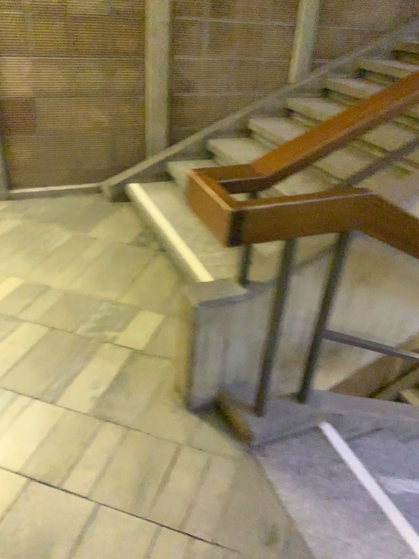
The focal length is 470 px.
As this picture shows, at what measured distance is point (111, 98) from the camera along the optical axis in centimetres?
333

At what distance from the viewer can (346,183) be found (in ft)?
5.67

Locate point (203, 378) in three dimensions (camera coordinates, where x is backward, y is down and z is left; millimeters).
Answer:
(-1768, 395, 22)

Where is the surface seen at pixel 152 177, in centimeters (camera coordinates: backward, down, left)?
(-361, -75, 43)

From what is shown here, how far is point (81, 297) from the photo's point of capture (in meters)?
2.42

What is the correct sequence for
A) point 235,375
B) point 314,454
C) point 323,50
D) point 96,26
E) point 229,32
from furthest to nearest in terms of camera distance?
point 323,50 → point 229,32 → point 96,26 → point 235,375 → point 314,454

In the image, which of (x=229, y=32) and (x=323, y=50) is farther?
(x=323, y=50)

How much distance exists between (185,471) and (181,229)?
5.25 feet

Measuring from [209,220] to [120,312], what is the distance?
1.08m

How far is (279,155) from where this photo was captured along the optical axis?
4.78 ft

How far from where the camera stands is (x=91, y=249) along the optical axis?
287cm

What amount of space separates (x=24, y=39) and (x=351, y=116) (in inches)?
93.7

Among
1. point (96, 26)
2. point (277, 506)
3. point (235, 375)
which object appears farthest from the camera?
point (96, 26)

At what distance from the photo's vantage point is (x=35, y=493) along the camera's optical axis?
147 cm

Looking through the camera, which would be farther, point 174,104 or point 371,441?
point 174,104

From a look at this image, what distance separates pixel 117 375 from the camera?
1.95 m

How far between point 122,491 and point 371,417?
1065mm

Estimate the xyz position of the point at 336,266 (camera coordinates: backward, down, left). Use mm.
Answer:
(-1589, -24, -433)

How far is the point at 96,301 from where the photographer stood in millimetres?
2396

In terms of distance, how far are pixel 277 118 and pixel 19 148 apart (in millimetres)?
1921

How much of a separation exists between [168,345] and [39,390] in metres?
0.58

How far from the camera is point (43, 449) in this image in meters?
1.62

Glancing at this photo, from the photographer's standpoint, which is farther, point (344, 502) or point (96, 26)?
point (96, 26)
